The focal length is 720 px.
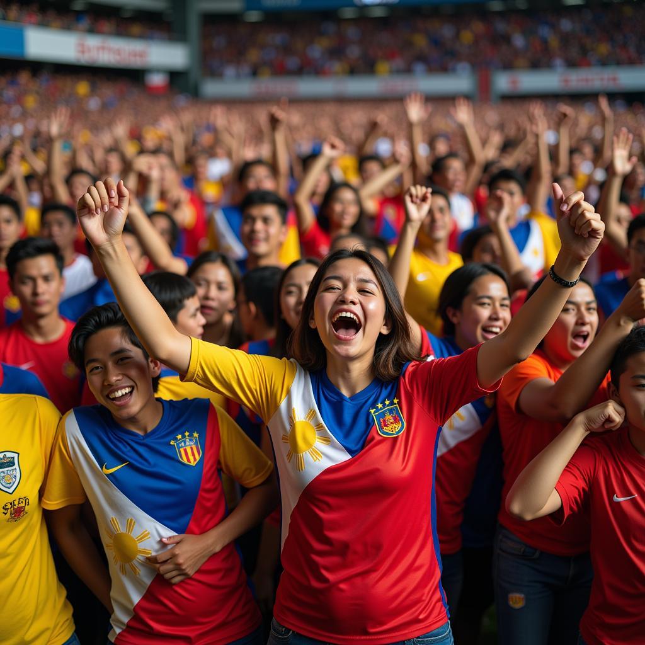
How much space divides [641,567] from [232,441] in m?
1.27

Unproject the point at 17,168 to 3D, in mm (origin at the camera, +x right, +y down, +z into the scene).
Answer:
(-2770, -1401, 6562)

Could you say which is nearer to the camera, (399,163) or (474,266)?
(474,266)

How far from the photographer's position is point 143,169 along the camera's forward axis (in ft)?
18.2

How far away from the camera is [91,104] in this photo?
80.8ft

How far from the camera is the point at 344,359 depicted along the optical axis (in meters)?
2.08

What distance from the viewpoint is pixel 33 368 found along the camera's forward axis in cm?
312

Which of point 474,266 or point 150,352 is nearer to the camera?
point 150,352

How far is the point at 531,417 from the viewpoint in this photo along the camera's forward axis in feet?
7.91

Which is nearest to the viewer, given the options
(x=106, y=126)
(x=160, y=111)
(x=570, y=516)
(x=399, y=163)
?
(x=570, y=516)

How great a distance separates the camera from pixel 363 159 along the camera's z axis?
7.75 metres

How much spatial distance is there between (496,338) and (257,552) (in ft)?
5.66

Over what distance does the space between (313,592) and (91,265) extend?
11.4ft

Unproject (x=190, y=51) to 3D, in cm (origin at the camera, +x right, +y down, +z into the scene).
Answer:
(-554, -1139, 3031)

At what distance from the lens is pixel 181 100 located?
2783 centimetres

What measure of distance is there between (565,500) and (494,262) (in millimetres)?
2193

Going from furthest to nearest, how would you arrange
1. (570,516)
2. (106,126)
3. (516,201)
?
(106,126)
(516,201)
(570,516)

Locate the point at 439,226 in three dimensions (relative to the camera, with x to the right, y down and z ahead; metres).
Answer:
(0.65, -0.53, 4.00)

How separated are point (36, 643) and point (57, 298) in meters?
1.63

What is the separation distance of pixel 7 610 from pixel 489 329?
6.23 feet

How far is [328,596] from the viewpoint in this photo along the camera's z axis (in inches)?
75.9

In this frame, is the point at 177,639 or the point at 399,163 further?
the point at 399,163

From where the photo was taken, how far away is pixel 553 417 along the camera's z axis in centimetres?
228
